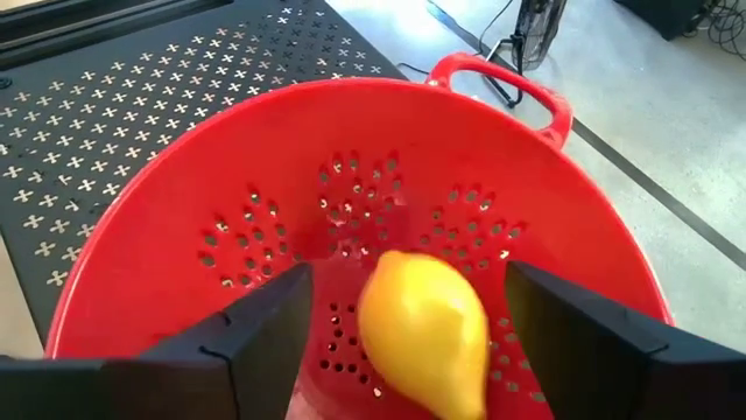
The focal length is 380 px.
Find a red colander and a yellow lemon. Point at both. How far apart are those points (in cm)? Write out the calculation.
Red colander: at (351, 168), depth ~ 15.4 cm
Yellow lemon: at (423, 316), depth ~ 12.3 cm
Difference in the image plane ~ 5.8 cm
Depth difference = 15.4 - 12.3 = 3.1 cm
Total distance = sqrt(difference in the image plane**2 + depth difference**2) = sqrt(5.8**2 + 3.1**2) = 6.6 cm
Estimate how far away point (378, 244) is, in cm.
16.6
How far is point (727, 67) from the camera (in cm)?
202.4
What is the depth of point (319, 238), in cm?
16.1
